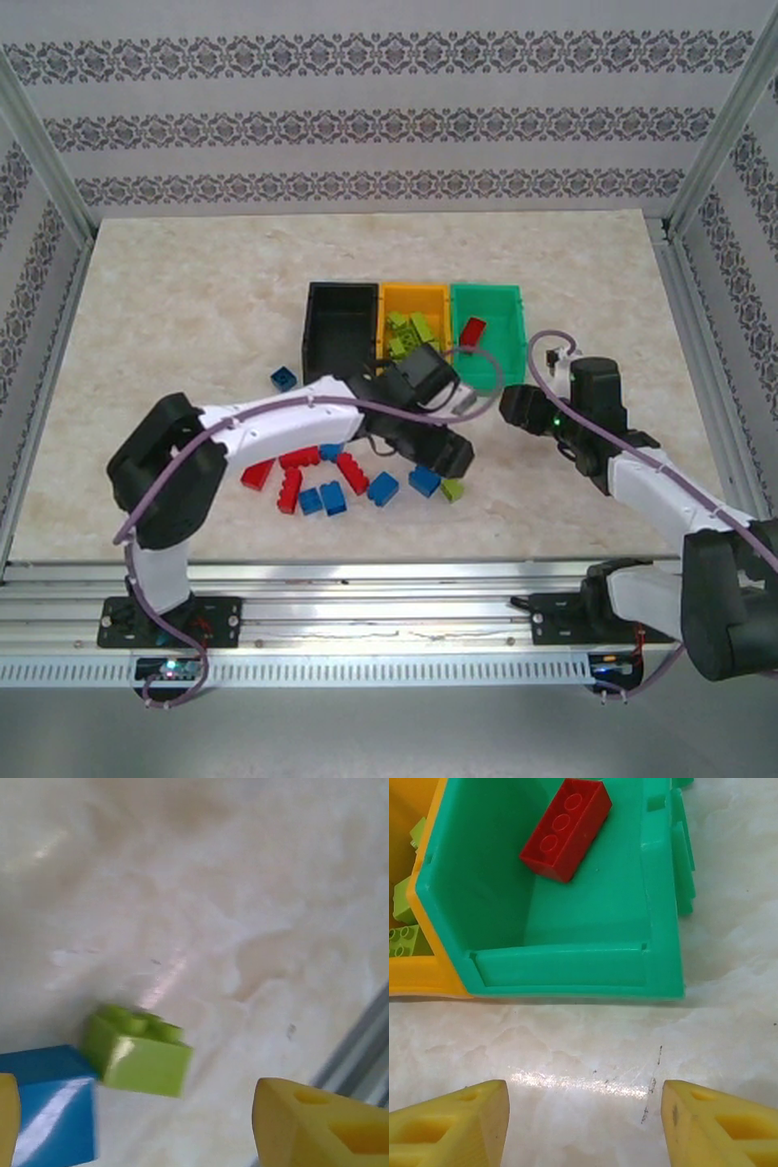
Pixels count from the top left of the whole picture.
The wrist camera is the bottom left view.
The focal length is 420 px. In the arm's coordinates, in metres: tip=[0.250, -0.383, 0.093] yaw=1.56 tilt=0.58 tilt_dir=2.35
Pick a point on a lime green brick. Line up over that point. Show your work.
Lime green brick: pixel (136, 1051)
Going straight down, the gripper lands at: (53, 1023)
Gap right in the picture ≈ 0.022 m
Gap up in the picture ≈ -0.006 m
Picture right, in the arm's axes = (cos(yaw), sin(yaw)) = (cos(1.56), sin(1.56)) = (0.011, 1.000)
Picture up, in the arm's axes = (-sin(yaw), cos(yaw)) = (-1.000, 0.011)
Move = gap right * picture right + gap up * picture up = 0.022 * (0.011, 1.000) + (-0.006) * (-1.000, 0.011) = (0.006, 0.022) m
Goal = tip + move = (0.250, -0.383) + (0.006, 0.022) = (0.256, -0.361) m
Distance to move = sqrt(0.006^2 + 0.022^2) = 0.023 m
Lined up before the move (within 0.02 m)? 0.023 >= 0.02, so no
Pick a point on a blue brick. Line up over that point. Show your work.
Blue brick: pixel (52, 1111)
Going straight down, the gripper lands at: (53, 1023)
Gap right in the picture ≈ -0.009 m
Gap up in the picture ≈ -0.021 m
Picture right, in the arm's axes = (cos(yaw), sin(yaw)) = (cos(1.56), sin(1.56)) = (0.011, 1.000)
Picture up, in the arm's axes = (-sin(yaw), cos(yaw)) = (-1.000, 0.011)
Move = gap right * picture right + gap up * picture up = -0.009 * (0.011, 1.000) + (-0.021) * (-1.000, 0.011) = (0.021, -0.009) m
Goal = tip + move = (0.250, -0.383) + (0.021, -0.009) = (0.271, -0.392) m
Distance to move = sqrt(0.021^2 + (-0.009)^2) = 0.023 m
Lined up before the move (within 0.02 m)? 0.023 >= 0.02, so no
